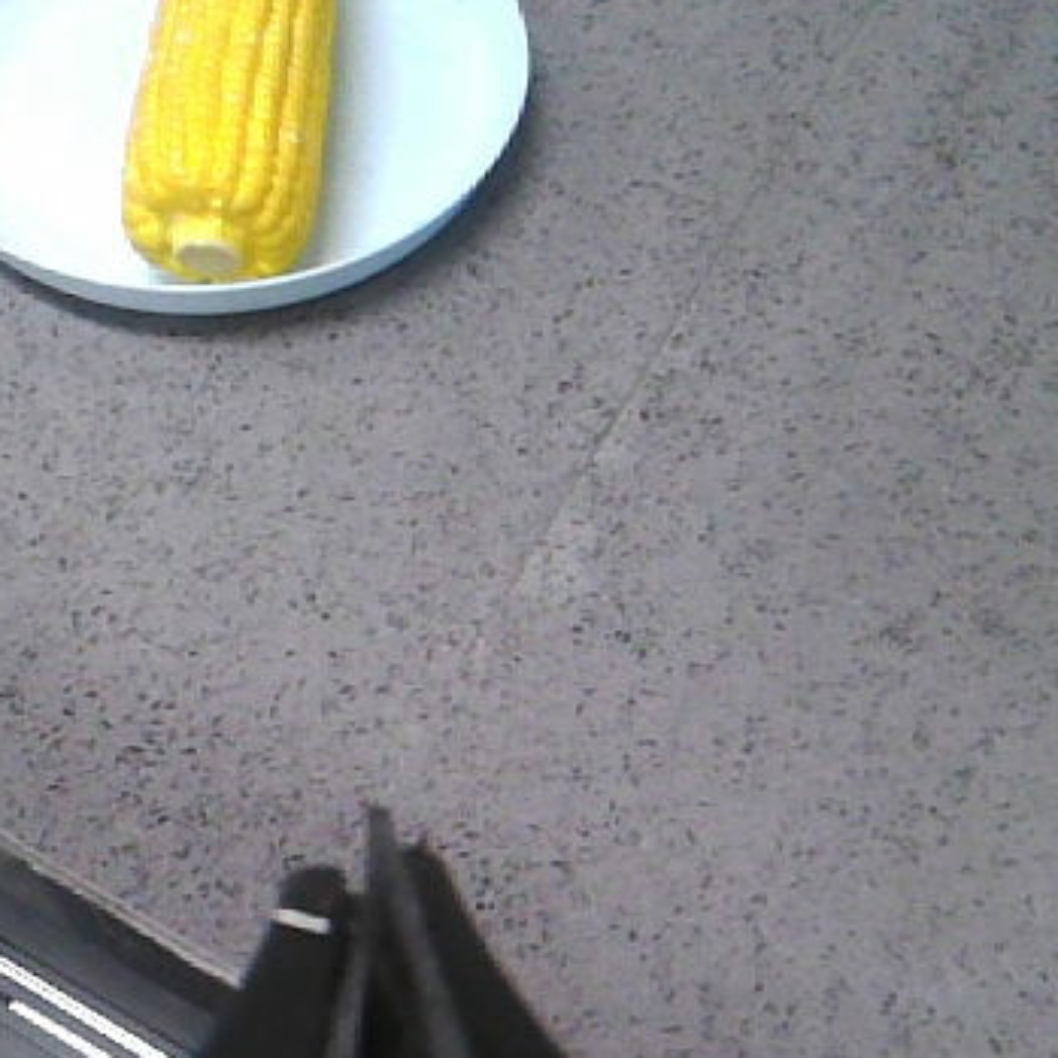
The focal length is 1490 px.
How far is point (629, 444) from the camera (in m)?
0.380
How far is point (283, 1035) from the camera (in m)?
0.087
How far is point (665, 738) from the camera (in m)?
0.336
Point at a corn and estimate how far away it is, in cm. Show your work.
Position in the image: (228, 65)
Edges: (146, 66), (330, 86)
Apparent size = sqrt((330 - 146)^2 + (86 - 66)^2) = 185 px
Physical size ≈ 4.9 cm
Distance from the camera = focal length * physical size / apparent size = 1490 * 4.9 / 185 = 39.5 cm
